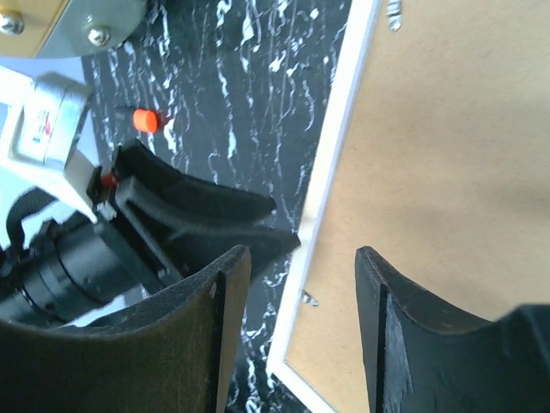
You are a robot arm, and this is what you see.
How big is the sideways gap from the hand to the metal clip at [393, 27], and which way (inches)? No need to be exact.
Right 2 inches.

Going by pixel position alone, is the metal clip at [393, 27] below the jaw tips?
No.

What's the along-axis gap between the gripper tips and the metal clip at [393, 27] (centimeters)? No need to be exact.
About 16 centimeters.

